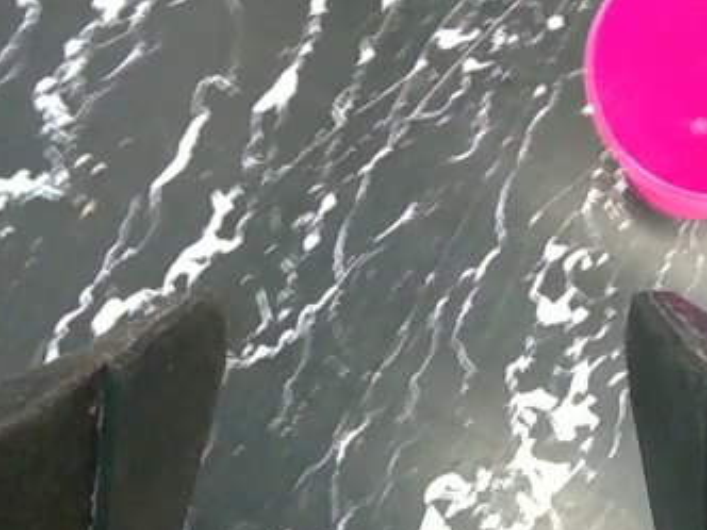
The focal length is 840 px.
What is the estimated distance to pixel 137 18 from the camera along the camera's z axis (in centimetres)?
49.8

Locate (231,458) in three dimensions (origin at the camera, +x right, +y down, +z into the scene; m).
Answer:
(-0.065, 0.105, 0.478)

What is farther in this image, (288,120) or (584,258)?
(288,120)

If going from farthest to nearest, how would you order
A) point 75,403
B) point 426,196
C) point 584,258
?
point 426,196, point 584,258, point 75,403

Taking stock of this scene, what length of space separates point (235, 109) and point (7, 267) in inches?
6.74

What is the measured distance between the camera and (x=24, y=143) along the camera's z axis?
52.5 centimetres

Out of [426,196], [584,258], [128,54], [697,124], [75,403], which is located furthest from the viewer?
[128,54]

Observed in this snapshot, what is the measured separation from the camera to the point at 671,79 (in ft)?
1.072

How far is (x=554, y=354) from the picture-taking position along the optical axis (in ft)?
1.367

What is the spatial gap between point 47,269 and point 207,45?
162mm

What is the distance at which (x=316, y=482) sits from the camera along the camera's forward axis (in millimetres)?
461

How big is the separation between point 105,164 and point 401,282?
0.626 feet

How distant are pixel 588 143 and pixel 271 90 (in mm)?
177

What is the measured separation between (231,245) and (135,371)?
1.213ft

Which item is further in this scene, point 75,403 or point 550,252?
point 550,252

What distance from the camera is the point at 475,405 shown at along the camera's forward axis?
43.1cm

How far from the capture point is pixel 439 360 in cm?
43.7

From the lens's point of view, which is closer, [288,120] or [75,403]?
[75,403]

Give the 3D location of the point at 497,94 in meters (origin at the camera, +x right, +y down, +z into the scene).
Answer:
(0.075, -0.089, 0.426)

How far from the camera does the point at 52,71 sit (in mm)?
518

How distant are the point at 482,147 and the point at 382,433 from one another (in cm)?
15.8

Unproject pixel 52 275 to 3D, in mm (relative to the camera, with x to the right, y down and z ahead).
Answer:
(-173, 5, 517)

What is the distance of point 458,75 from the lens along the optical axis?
0.433 m
